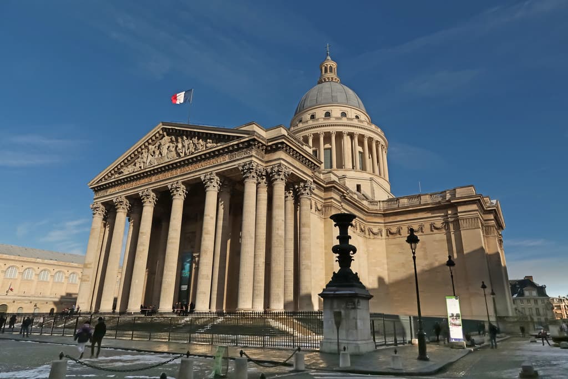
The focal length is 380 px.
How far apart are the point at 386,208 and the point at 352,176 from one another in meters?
8.91

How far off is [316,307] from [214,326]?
10613mm

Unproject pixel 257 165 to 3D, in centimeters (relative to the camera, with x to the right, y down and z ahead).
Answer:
(-206, -183, 2947)

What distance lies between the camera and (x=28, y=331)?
26.0 metres

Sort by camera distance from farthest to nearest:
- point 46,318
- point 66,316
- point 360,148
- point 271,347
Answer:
point 360,148 → point 46,318 → point 66,316 → point 271,347

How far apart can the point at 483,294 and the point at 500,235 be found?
12.6 meters

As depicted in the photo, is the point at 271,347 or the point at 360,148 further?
the point at 360,148

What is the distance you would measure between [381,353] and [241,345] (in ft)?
23.0

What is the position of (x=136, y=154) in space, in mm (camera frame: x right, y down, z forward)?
(-14918, -3527, 38781)

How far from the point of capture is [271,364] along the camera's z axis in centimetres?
1330

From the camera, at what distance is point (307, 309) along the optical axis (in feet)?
94.1

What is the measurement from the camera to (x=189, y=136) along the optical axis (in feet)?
113

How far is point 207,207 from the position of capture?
30422 mm

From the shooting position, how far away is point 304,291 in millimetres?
29688

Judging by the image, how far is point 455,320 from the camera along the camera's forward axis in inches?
768

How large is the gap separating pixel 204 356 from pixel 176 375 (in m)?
4.88

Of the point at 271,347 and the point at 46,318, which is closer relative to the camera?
the point at 271,347

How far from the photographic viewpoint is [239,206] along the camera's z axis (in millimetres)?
36812

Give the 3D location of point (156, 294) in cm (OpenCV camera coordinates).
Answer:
(-1244, 1030, 3756)

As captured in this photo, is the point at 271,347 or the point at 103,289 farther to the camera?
the point at 103,289

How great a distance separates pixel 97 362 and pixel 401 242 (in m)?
37.3

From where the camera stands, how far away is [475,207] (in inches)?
1582

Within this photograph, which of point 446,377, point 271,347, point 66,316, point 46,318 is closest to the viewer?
point 446,377
